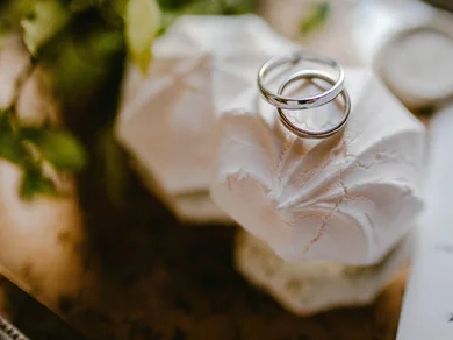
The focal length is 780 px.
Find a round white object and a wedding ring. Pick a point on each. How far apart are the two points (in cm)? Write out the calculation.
Round white object: at (424, 64), depth ≈ 25.9 cm
Wedding ring: at (302, 100), depth ≈ 18.0 cm
Difference in the image plane ≈ 4.0 cm
Depth difference = 25.9 - 18.0 = 7.9 cm
Distance = √(difference in the image plane² + depth difference²) = √(4.0² + 7.9²) = 8.9 cm
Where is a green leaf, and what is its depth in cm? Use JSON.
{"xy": [142, 25], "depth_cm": 20.0}
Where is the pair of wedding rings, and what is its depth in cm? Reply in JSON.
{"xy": [308, 100], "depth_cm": 18.0}
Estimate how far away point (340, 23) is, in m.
0.28
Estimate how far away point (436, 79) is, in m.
0.26
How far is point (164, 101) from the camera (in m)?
0.22
